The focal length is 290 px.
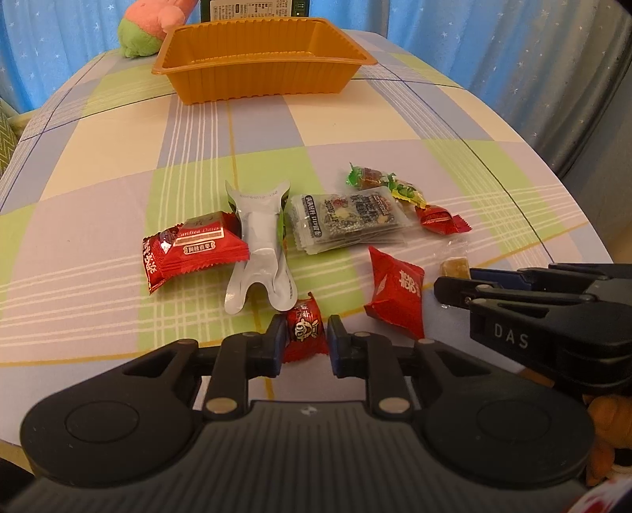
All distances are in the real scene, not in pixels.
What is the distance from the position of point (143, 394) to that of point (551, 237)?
0.377m

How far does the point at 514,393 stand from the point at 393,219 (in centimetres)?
16.7

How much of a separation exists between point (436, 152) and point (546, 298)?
0.838 ft

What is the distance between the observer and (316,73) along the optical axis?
1.061 feet

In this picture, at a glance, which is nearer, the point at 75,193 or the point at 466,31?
the point at 75,193

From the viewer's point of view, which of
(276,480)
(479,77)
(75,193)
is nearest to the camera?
(276,480)

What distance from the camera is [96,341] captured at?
15.2 centimetres

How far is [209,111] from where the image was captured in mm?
316

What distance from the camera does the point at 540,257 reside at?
0.234 m

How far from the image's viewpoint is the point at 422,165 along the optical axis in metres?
0.291

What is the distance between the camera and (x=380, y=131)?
0.321 metres

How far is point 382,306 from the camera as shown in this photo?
161 mm

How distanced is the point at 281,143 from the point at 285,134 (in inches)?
0.68

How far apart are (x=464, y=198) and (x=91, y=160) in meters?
0.402

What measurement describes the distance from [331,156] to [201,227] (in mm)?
163

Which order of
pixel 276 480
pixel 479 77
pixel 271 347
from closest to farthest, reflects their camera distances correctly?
pixel 276 480, pixel 271 347, pixel 479 77

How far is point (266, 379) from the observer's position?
0.514ft

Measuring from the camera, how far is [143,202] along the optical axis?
8.85 inches

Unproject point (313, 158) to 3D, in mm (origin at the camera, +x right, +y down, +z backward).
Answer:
(5, -88, -277)

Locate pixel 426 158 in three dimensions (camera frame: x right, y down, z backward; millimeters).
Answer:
(131, -102, -300)

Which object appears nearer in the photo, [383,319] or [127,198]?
[383,319]

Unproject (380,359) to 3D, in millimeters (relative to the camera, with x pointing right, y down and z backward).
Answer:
(22, 33, -83)
